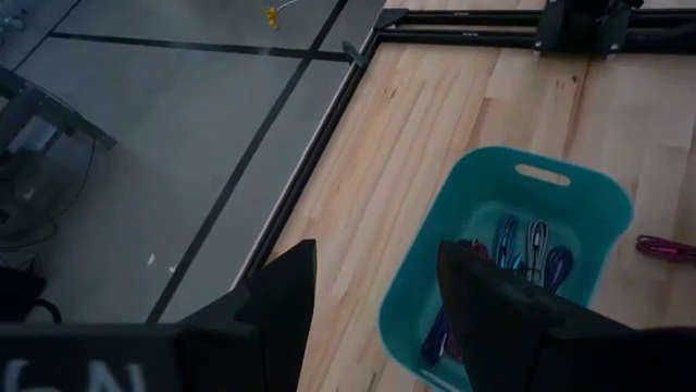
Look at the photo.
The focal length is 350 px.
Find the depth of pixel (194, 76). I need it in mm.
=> Looks like 2531 millimeters.
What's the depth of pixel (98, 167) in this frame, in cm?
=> It's 240.7 centimeters away.
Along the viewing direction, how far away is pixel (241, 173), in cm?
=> 192.2 centimeters.
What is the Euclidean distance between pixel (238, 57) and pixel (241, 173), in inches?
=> Roughly 40.2 inches in a straight line.
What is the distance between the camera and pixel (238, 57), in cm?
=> Its depth is about 245.2 centimeters.
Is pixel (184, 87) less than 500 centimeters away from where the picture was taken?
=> yes
